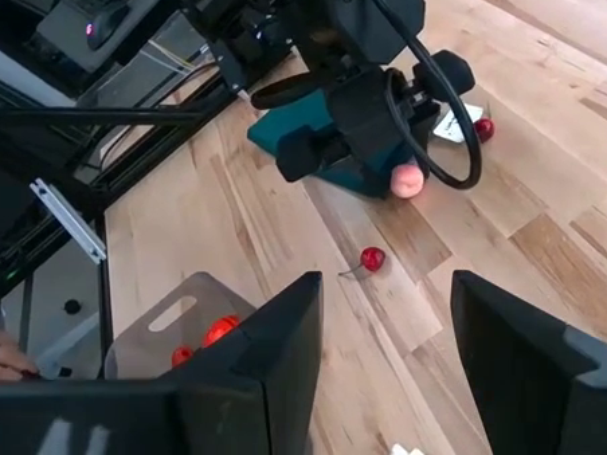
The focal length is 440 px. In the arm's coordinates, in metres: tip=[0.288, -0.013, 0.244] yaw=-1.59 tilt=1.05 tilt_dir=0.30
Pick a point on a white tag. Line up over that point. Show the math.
White tag: at (446, 130)
Where the gripper would land: (551, 430)
Gap right in the image: about -0.032 m
Gap up in the image: about 0.284 m
Image right, in the arm's axes = (cos(yaw), sin(yaw)) = (cos(-1.59), sin(-1.59)) = (-0.019, -1.000)
Image up, in the arm's axes = (-sin(yaw), cos(yaw)) = (1.000, -0.019)
Move = gap right * image right + gap up * image up = -0.032 * (-0.019, -1.000) + 0.284 * (1.000, -0.019) = (0.285, 0.027) m
New position = tip + move = (0.288, -0.013) + (0.285, 0.027) = (0.573, 0.014) m
Distance to move = sqrt(0.285^2 + 0.027^2) = 0.286 m
Already lined up (within 0.02 m)? 0.286 >= 0.02, so no
